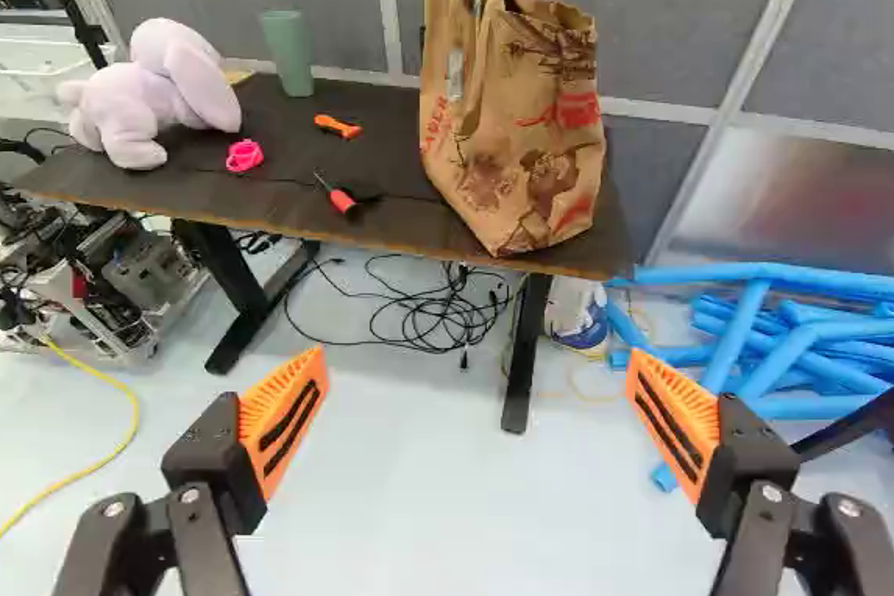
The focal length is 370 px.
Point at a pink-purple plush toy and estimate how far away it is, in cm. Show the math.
Location: (170, 83)
Opposite edges: (70, 129), (220, 63)
Size in the image = sqrt((220 - 70)**2 + (129 - 63)**2) = 164 px
Actual size ~ 29.2 cm
Depth = focal length * actual size / size in the image = 370 * 29.2 / 164 = 65.9 cm
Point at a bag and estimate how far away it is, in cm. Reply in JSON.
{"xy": [510, 119], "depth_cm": 45.6}
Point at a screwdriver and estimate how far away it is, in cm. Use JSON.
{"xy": [344, 203], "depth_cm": 59.1}
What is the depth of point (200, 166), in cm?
69.7
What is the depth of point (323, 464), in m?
0.948
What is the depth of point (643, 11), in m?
0.838
